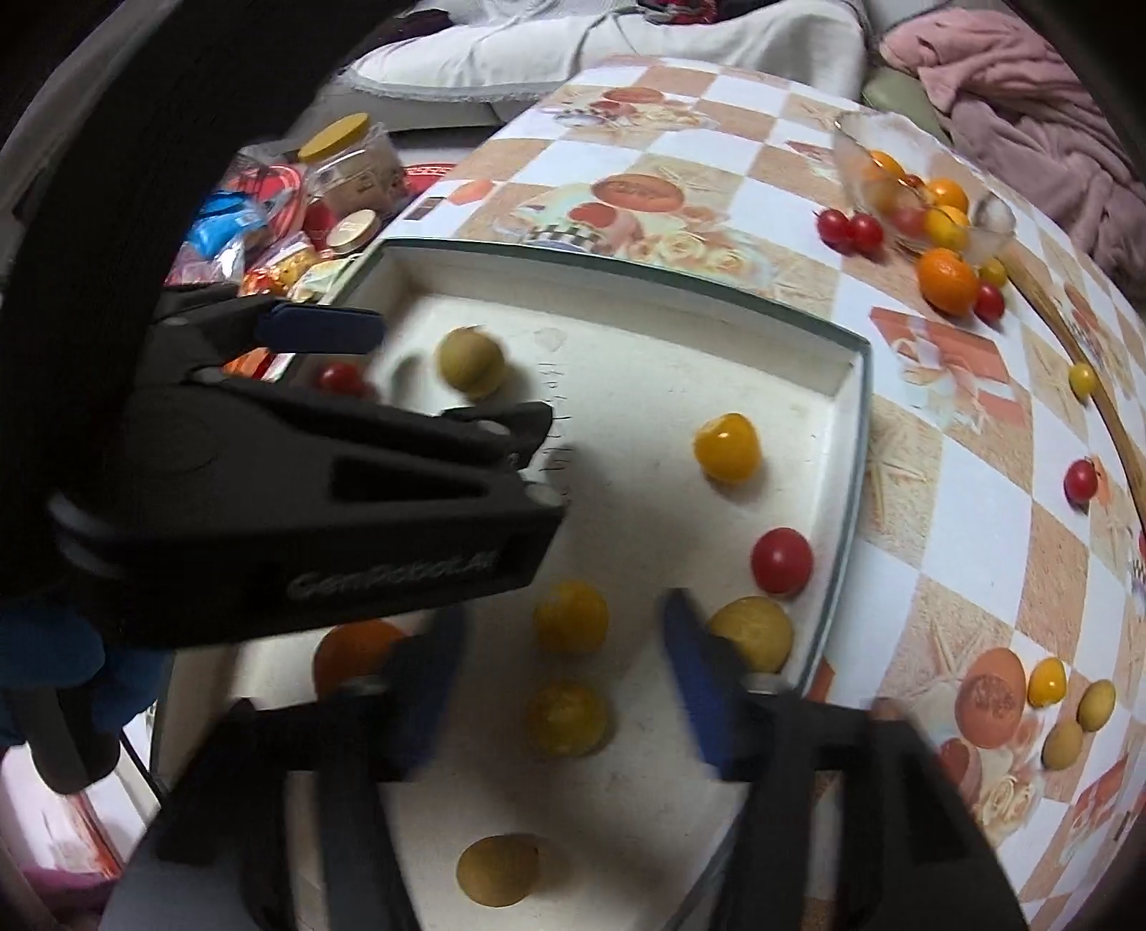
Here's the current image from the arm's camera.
Query: Is pulling the yellow fruit at 571,618 to the left in the photo a way to move it away from the red tomato at 783,561?
Result: Yes.
Query: To move the yellow fruit at 571,618 onto the spot of the red tomato at 783,561 by the shortest path, which way does it go in the image, left or right?
Result: Right.
